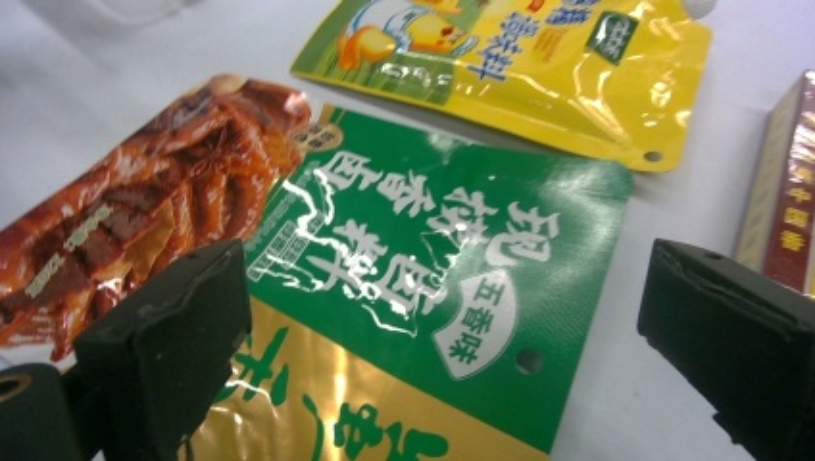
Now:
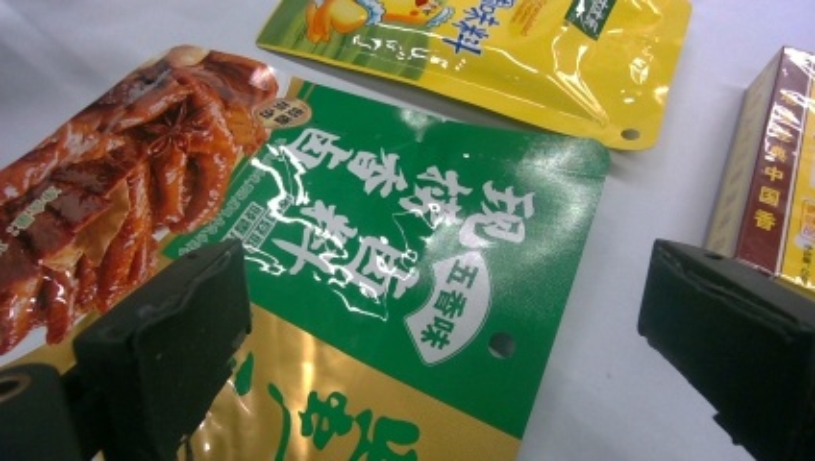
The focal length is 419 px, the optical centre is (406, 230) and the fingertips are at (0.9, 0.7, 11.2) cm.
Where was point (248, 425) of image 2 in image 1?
[283, 434]
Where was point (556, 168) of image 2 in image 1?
[580, 189]
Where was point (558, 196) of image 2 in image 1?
[582, 217]
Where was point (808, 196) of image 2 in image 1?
out of view
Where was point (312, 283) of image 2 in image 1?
[344, 298]
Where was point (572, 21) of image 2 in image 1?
[593, 48]
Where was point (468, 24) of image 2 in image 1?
[492, 52]
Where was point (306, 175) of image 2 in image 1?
[338, 196]
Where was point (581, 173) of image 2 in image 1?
[605, 194]
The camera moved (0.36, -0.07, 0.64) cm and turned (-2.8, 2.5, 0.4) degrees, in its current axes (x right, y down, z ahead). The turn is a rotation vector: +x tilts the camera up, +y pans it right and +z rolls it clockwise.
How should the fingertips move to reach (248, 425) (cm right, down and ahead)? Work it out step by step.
Match in image 1: (283, 434)
Lens distortion: small
Corrected for the turn = (283, 434) rotated by (2.8, -2.5, -0.4) degrees = (267, 413)
Parallax in x = 267 - 248 = 19 px
Pixels from centre = 267 - 406 = -139 px
Depth = (focal length × move right - pixels from centre × move ahead) / parallax = (419 × 0.36 - (-139) × 0.64) / 19 = (150.84 - (-88.96)) / 19 = 239.8 / 19 = 12.6 cm
Right of the camera = (x - centre x) × depth / focal length = (248 - 406) × 12.6 / 419 = -4.8 cm
Down from the camera = (y - centre y) × depth / focal length = (425 - 230) × 12.6 / 419 = 5.9 cm
From the fingertips = (right, down, depth) - fingertips = (-4.8, 5.9, 12.6) - (0.9, 0.7, 11.2) = (-5.7, 5.2, 1.4) cm
Between the fingers? no
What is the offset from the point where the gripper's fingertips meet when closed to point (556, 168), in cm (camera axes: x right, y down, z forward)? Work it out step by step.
Match in image 1: (580, 189)
Lens distortion: small
Corrected for the turn = (580, 189) rotated by (2.8, -2.5, -0.4) degrees = (560, 168)
Parallax in x = 560 - 556 = 4 px, too small to triangulate
Depth by eye ≈ 15.3 cm
Right of the camera = (x - centre x) × depth / focal length = (556 - 406) × 15.3 / 419 = 5.5 cm
Down from the camera = (y - centre y) × depth / focal length = (168 - 230) × 15.3 / 419 = -2.3 cm
From the fingertips = (right, down, depth) - fingertips = (5.5, -2.3, 15.3) - (0.9, 0.7, 11.2) = (4.6, -3.0, 4.1) cm
Between the fingers? no
